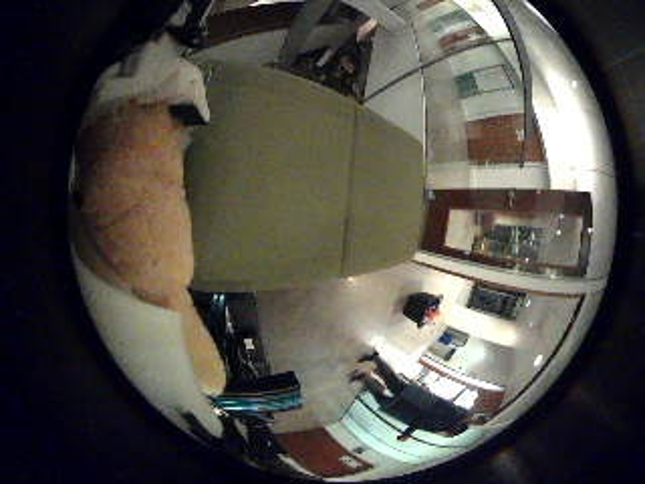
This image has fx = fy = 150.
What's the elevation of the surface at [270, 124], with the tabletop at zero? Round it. 0 centimeters
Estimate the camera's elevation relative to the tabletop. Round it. 46 centimeters
